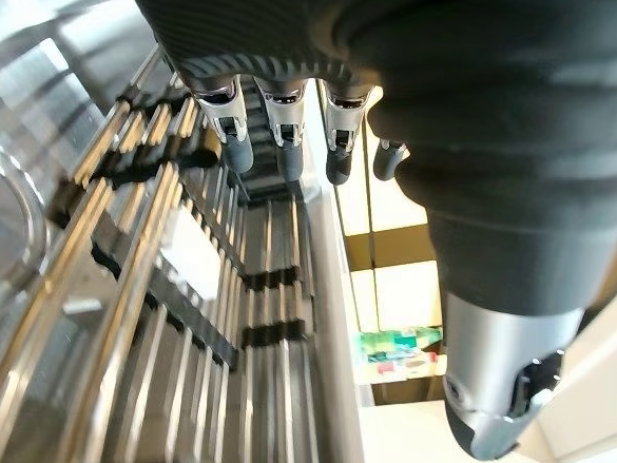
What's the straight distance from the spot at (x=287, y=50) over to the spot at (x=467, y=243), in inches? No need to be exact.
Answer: 2 in
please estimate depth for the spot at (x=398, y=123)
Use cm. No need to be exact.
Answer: 6 cm
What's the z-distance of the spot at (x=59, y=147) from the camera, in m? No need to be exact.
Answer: 0.29 m
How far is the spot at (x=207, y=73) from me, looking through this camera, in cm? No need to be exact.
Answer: 9 cm
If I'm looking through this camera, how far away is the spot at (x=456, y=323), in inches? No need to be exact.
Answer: 3 in
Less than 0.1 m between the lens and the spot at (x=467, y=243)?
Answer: yes
